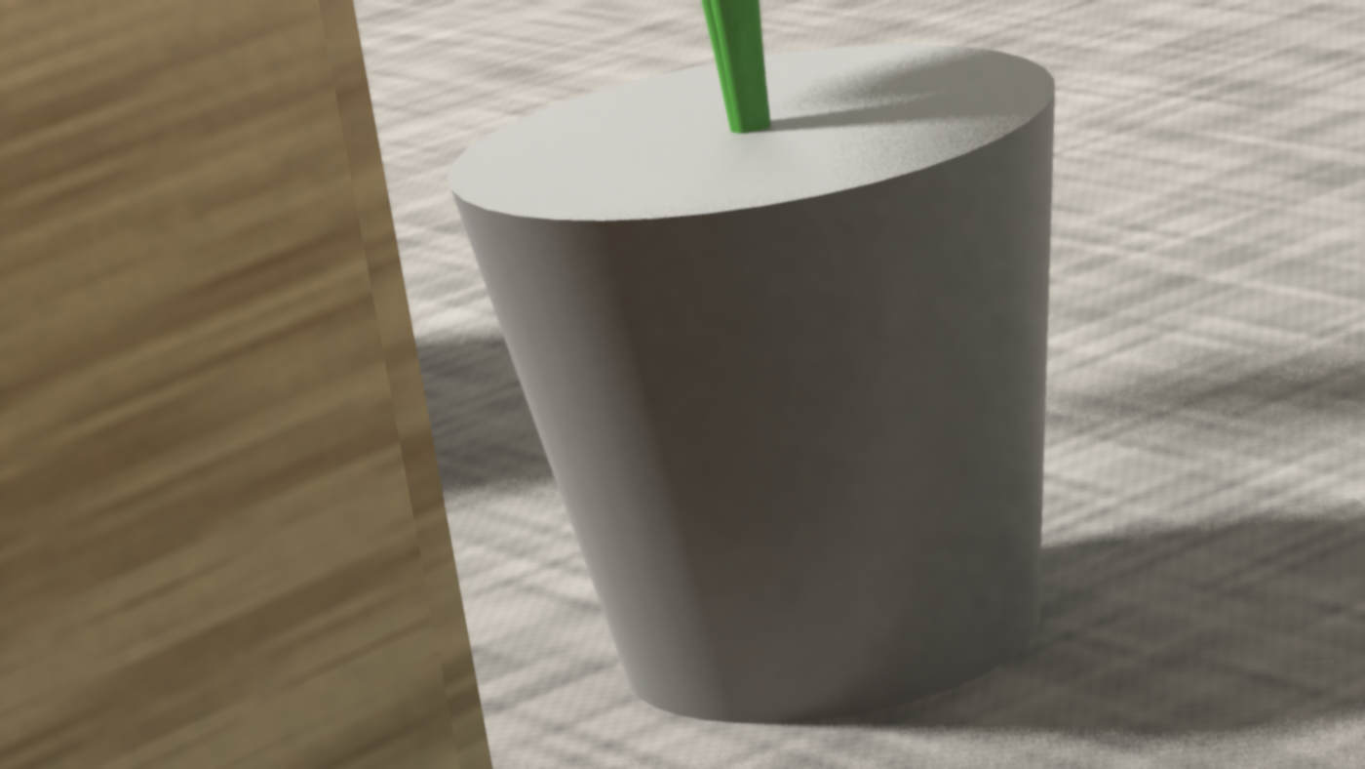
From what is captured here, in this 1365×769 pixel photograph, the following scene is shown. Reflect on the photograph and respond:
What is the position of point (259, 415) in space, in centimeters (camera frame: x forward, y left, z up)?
(44.1, 3.8, -0.3)

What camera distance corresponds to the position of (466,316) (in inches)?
33.73

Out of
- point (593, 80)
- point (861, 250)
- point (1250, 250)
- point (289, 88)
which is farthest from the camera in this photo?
point (593, 80)

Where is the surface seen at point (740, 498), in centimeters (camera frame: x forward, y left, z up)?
(63.2, -0.7, -1.4)

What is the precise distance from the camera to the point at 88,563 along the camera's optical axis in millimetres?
429

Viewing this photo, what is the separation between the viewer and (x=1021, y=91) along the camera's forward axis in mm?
647

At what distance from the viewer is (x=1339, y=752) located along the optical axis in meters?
0.607

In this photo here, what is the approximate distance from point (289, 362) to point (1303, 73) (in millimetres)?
508

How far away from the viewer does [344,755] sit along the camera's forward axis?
0.452 m

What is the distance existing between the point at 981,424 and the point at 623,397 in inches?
1.83

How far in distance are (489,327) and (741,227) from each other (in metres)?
0.238

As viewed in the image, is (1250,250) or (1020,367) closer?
(1020,367)

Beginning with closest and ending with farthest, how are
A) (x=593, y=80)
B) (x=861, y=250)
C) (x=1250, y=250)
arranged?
(x=861, y=250)
(x=1250, y=250)
(x=593, y=80)

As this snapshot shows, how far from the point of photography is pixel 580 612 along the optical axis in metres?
0.700

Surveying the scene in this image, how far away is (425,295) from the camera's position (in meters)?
0.874

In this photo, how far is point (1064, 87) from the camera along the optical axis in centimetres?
94.4

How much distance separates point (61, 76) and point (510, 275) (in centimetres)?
21.6

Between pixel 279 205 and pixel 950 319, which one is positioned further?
pixel 950 319

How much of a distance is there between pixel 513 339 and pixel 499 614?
71mm

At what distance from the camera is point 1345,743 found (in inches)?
23.98

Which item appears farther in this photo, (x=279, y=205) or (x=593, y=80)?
(x=593, y=80)

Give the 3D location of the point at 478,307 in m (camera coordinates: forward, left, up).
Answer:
(0.861, 0.035, 0.013)

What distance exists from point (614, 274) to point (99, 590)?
19.8cm
